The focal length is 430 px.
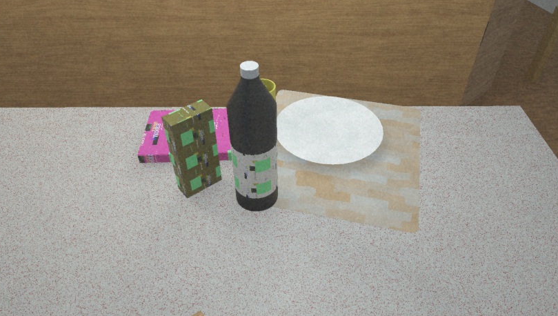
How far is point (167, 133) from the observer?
80.5 cm

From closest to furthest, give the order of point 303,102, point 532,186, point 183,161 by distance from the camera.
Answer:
point 183,161 < point 532,186 < point 303,102

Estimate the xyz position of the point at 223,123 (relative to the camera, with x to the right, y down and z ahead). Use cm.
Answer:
(-13.5, -8.3, 104.5)

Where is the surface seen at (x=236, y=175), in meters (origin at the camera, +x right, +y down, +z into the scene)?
(-0.081, 0.034, 0.824)

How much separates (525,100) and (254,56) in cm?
188.2

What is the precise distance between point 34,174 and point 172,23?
636 millimetres

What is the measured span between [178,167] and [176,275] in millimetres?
208

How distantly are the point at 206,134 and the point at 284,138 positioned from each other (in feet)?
0.791

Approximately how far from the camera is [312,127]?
106.4 centimetres

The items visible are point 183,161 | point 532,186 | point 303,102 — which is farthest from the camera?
point 303,102

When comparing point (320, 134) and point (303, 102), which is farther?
point (303, 102)

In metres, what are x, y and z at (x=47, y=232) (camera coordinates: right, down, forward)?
(-0.450, 0.144, 0.837)

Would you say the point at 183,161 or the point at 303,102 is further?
the point at 303,102

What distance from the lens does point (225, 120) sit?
105.5 centimetres

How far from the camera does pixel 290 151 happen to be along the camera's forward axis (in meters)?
0.981

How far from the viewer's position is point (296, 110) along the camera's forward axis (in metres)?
1.104

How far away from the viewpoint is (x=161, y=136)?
101.2cm

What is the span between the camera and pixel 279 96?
1174 mm

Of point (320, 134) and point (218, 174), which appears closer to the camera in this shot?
point (218, 174)

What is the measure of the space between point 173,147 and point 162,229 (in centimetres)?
16.5

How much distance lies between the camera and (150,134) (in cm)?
101.6

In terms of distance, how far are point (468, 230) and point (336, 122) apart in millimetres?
406

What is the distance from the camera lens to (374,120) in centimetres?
106.7
